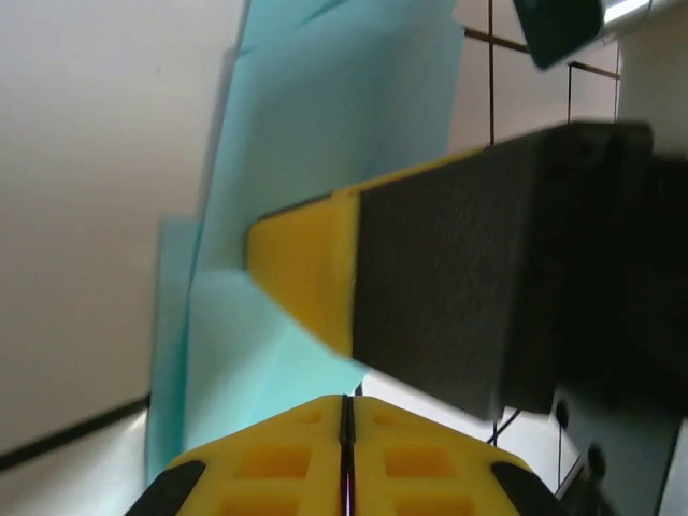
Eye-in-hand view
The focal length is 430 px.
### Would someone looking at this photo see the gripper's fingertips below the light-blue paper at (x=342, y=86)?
Yes.

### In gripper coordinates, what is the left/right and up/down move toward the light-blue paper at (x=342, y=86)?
Move the gripper 0.2 cm to the left and 6.2 cm up.

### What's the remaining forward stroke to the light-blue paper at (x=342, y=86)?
Close to 7.2 cm.

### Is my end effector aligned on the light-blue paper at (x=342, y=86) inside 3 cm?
no

